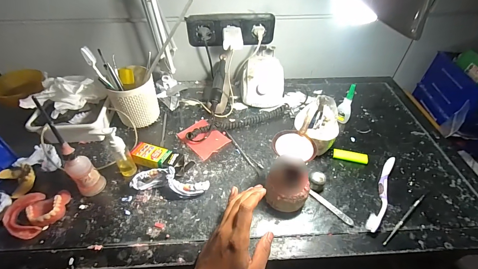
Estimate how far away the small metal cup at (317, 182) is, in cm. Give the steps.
Edge pixels: (318, 171), (318, 192)
Physical size across the line of sight ≈ 4.0 cm
Size in pixels = 192 − 171 = 21 px
Focal length ≈ 250 px
Distance from the camera = focal length × physical size ÷ size in pixels = 250 × 4.0 ÷ 21 = 47.6 cm
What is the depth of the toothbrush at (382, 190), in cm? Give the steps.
Edge pixels: (394, 156), (371, 232)
Physical size across the line of sight ≈ 14.6 cm
Size in pixels = √((394 − 371)² + (232 − 156)²) = 79 px
Distance from the camera = focal length × physical size ÷ size in pixels = 250 × 14.6 ÷ 79 = 46.2 cm
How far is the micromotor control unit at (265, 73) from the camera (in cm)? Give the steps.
Edge pixels: (262, 45), (262, 108)
Physical size across the line of sight ≈ 16.4 cm
Size in pixels = 108 − 45 = 63 px
Distance from the camera = focal length × physical size ÷ size in pixels = 250 × 16.4 ÷ 63 = 65.1 cm
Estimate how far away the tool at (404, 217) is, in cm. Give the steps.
Edge pixels: (425, 193), (383, 245)
Physical size across the line of sight ≈ 11.6 cm
Size in pixels = √((425 − 383)² + (245 − 193)²) = 67 px
Distance from the camera = focal length × physical size ÷ size in pixels = 250 × 11.6 ÷ 67 = 43.3 cm
